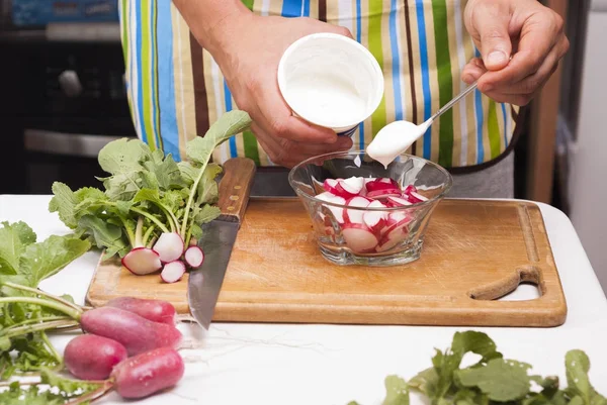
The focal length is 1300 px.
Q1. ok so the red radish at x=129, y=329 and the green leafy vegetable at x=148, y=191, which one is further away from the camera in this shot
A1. Probably the green leafy vegetable.

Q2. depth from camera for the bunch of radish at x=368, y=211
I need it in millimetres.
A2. The bunch of radish at x=368, y=211 sits about 1170 mm away.

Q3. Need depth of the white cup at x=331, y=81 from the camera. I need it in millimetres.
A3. 1279 mm, roughly.

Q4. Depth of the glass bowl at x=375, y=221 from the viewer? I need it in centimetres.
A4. Roughly 116.9 cm.

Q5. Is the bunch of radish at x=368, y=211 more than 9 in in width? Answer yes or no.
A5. No.

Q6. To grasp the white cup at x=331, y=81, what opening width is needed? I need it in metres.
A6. About 0.090 m.

